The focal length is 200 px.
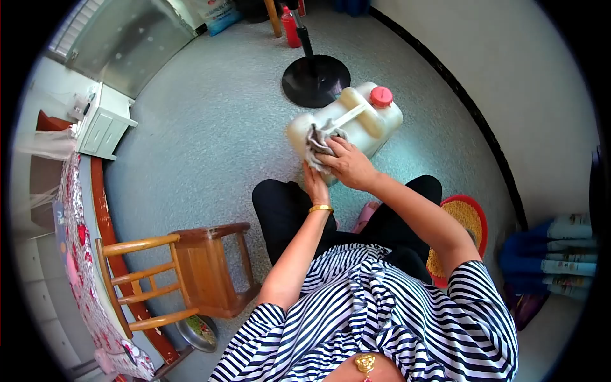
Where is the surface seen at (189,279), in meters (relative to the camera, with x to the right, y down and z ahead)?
(-0.474, 0.340, 0.623)

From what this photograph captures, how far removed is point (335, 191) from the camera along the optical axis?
0.87m

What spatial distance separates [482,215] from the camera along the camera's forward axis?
0.73m

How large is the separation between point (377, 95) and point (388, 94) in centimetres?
3.2

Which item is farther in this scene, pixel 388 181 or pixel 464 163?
pixel 464 163

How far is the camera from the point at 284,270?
35.7 cm

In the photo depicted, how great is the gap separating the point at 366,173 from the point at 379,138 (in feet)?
0.59

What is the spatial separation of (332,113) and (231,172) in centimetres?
63.2

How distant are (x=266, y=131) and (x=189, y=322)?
1231 millimetres

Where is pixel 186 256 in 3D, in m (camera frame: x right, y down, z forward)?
(-0.476, 0.244, 0.632)

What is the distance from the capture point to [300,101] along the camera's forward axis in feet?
3.03

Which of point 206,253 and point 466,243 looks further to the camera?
point 206,253

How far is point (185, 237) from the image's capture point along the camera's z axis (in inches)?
24.35

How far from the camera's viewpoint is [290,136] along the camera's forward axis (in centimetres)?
48.8

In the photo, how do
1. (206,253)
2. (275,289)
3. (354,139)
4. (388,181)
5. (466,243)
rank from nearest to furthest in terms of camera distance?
(466,243) → (275,289) → (388,181) → (354,139) → (206,253)

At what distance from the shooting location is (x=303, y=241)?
0.40 m

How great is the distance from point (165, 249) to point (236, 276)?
1.758ft

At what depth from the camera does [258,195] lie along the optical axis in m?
0.52

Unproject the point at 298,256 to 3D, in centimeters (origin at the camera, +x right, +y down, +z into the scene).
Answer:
(-1.8, 12.5, 38.0)

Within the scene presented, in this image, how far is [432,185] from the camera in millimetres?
515

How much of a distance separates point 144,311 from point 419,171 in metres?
1.77

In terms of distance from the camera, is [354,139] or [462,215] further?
[462,215]

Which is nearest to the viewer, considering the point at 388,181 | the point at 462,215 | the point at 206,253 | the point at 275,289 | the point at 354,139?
the point at 275,289
